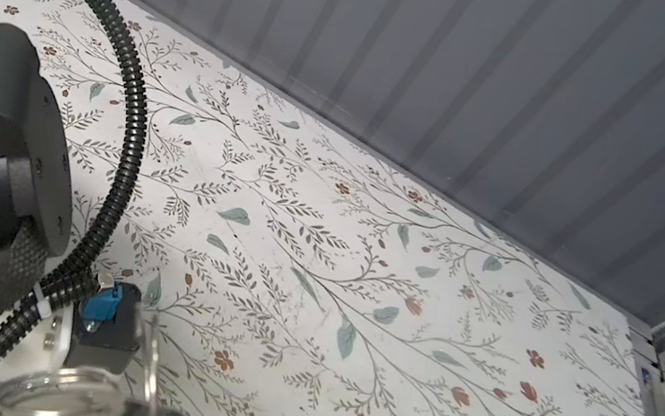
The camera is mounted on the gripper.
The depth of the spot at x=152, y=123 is 51 cm.
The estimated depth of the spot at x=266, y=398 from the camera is 40 cm.
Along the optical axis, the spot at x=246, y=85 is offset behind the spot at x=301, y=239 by 11 cm.
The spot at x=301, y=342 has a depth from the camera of 45 cm.
